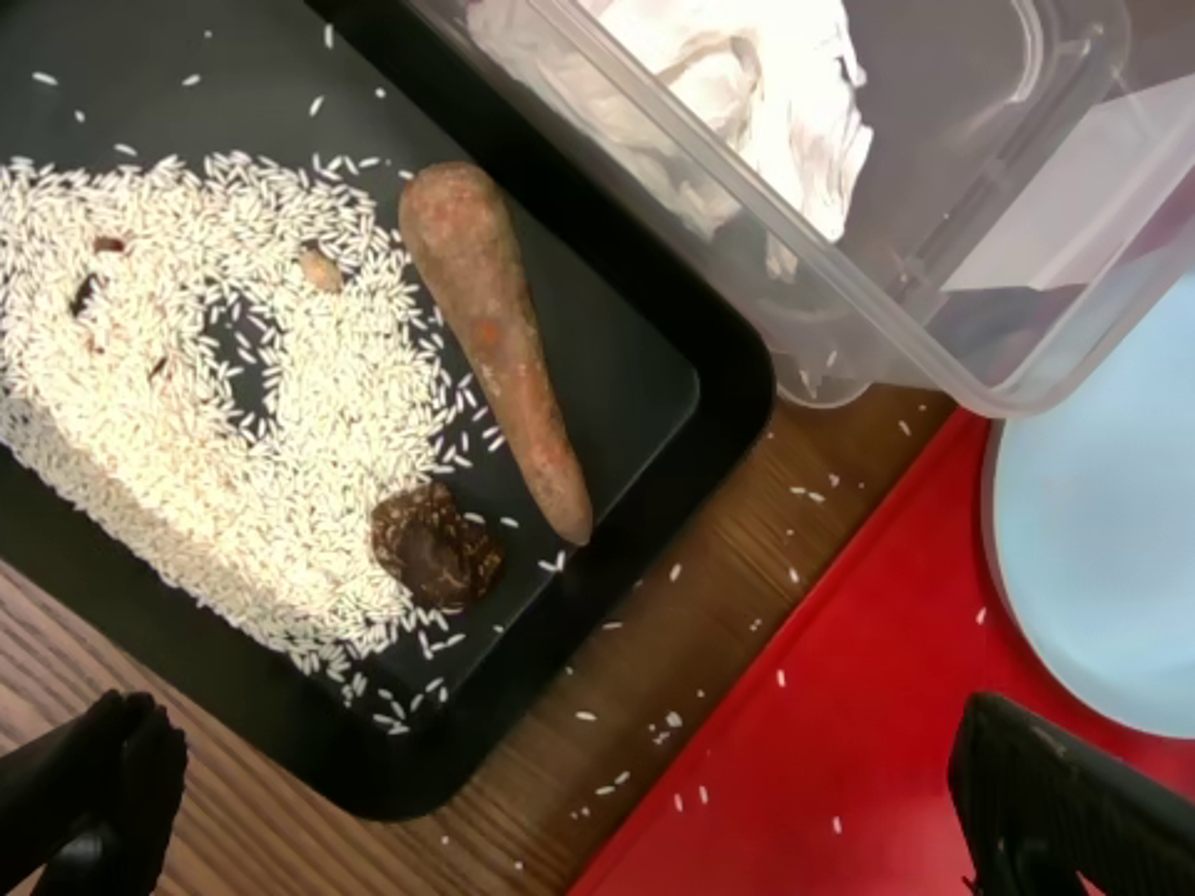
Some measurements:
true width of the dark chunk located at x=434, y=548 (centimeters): 3
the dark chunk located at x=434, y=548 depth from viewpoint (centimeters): 24
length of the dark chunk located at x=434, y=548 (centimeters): 4
